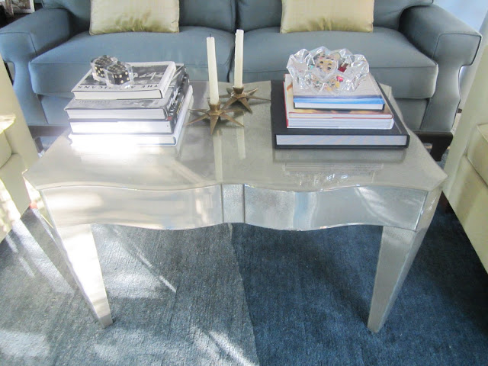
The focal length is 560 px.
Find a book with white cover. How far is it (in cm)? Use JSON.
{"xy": [137, 136], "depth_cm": 135.6}
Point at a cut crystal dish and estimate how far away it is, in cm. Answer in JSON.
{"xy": [328, 69], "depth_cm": 140.6}
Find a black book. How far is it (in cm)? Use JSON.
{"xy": [332, 135], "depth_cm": 132.6}
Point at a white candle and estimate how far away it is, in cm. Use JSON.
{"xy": [212, 71], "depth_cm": 140.8}
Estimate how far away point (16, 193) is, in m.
1.73
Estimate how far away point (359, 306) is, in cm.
157.7
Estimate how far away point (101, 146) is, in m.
1.37
